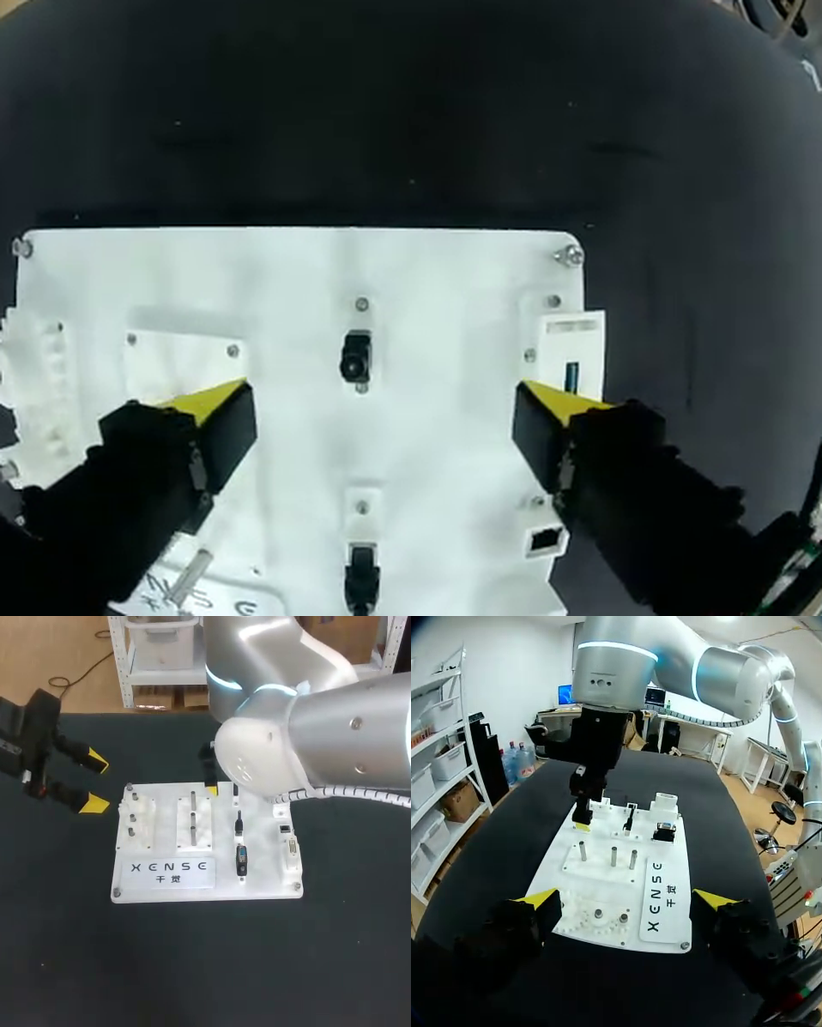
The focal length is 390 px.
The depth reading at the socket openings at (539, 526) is 140 mm.
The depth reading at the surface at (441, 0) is 152 mm.
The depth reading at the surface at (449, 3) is 152 mm.
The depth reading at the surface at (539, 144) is 157 mm.
